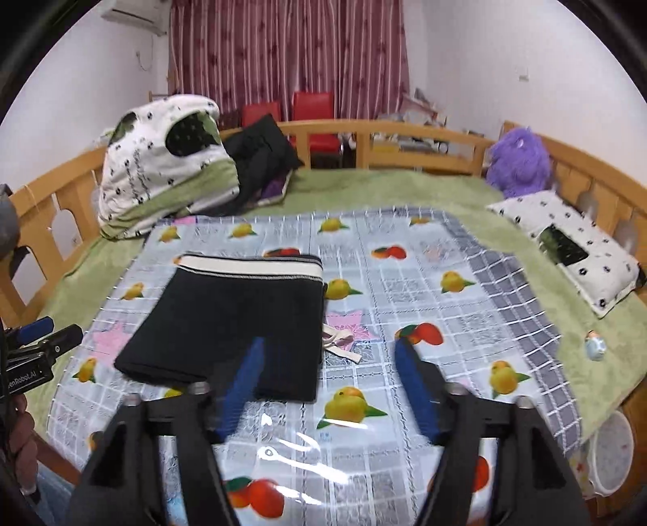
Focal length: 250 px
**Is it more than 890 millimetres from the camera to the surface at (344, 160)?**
Yes

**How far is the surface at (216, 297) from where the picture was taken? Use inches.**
16.1 inches

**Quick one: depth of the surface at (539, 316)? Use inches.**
14.6 inches

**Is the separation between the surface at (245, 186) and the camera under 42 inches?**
Yes

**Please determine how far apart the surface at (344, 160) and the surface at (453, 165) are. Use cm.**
89.5 centimetres

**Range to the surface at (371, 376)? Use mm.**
330 millimetres

